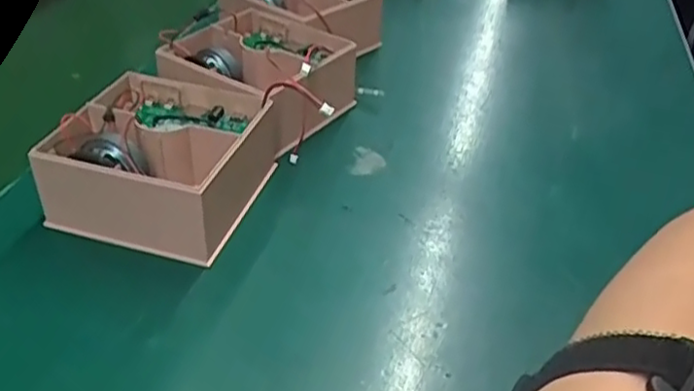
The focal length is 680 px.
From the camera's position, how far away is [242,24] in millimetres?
535

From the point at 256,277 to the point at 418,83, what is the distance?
276 millimetres

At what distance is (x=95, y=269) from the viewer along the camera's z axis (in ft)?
1.18

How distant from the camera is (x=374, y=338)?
328 millimetres

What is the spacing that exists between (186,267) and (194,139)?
7.4cm

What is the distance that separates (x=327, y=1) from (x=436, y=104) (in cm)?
12.7

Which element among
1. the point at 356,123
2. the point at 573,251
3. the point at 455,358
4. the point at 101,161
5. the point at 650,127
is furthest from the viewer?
the point at 650,127

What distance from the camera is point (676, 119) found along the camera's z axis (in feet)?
2.03

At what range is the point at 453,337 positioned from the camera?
1.084 feet

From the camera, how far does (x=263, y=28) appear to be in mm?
524

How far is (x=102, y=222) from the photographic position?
14.30 inches

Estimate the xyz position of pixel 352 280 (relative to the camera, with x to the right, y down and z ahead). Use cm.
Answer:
(0.3, 4.6, 36.4)

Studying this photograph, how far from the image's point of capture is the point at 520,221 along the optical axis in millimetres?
403

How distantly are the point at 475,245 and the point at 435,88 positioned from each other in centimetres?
21.7

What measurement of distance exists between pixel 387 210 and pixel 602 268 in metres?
0.13

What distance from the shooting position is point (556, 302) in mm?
358

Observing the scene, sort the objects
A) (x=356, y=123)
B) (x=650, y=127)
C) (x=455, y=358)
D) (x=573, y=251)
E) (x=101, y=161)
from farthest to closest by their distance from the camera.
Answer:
(x=650, y=127) → (x=356, y=123) → (x=573, y=251) → (x=101, y=161) → (x=455, y=358)

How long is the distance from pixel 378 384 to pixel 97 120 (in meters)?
0.22

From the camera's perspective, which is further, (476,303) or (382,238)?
(382,238)

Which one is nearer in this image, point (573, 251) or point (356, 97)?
point (573, 251)

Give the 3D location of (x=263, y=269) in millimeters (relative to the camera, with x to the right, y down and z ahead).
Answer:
(-44, 40, 362)

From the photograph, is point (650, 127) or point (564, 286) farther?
point (650, 127)

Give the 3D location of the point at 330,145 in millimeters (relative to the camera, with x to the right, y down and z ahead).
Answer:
(-11, -35, 469)
